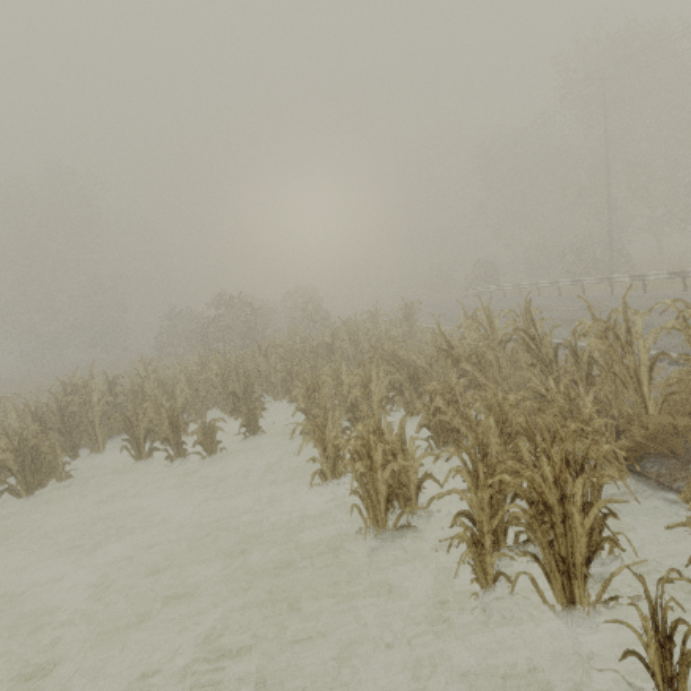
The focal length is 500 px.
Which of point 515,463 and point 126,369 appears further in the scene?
point 126,369

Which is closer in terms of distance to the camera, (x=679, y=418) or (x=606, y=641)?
(x=606, y=641)

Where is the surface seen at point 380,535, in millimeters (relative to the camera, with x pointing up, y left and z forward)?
(-2200, -430, 5905)

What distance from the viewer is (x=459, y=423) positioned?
7.73 m

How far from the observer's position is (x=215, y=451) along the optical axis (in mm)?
10735

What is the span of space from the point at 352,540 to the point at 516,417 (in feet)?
9.58

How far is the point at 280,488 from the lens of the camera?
962cm

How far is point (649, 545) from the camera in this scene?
17.1 ft

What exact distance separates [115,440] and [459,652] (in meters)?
12.1

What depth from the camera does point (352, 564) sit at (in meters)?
6.48

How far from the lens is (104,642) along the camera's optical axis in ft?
19.8

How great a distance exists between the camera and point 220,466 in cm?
1140

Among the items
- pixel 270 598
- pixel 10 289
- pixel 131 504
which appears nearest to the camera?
pixel 270 598

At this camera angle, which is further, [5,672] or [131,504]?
[131,504]

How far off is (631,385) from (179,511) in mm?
7803

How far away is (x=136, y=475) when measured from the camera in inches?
457

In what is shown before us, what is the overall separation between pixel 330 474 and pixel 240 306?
70.8 ft

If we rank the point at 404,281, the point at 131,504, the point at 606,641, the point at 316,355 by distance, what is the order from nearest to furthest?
the point at 606,641 < the point at 131,504 < the point at 316,355 < the point at 404,281

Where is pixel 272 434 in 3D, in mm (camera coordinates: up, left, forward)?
(-2244, 1808, 12949)

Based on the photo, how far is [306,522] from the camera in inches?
312

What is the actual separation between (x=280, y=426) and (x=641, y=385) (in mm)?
9223

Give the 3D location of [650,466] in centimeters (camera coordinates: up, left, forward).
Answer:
(-144, -365, 585)
